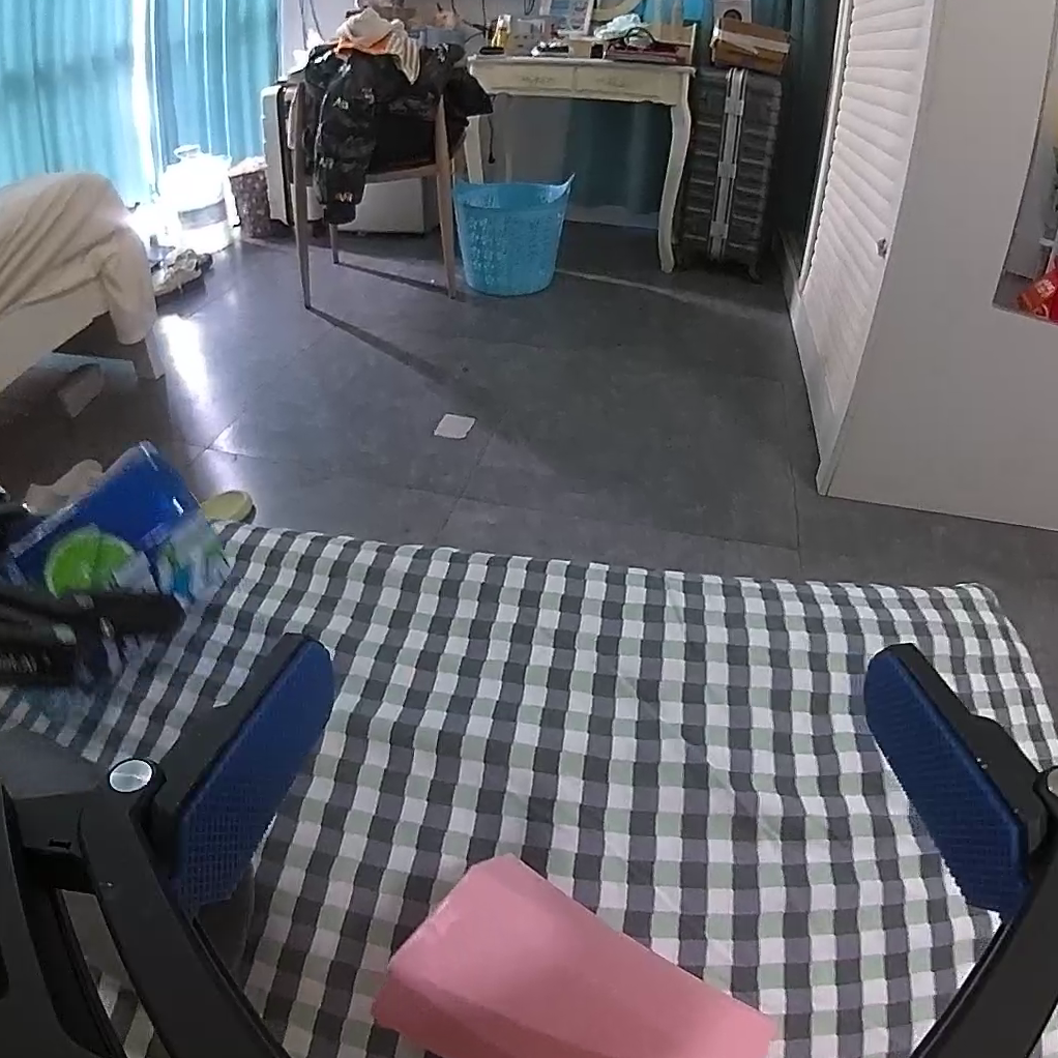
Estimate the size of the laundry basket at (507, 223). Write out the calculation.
Real size ≈ 29.6 cm
Edge pixels: (459, 241), (560, 235)
Size in pixels = √((560 − 459)² + (241 − 235)²) = 101 px
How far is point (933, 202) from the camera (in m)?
0.81
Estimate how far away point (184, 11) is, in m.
2.16
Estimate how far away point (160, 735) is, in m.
0.20
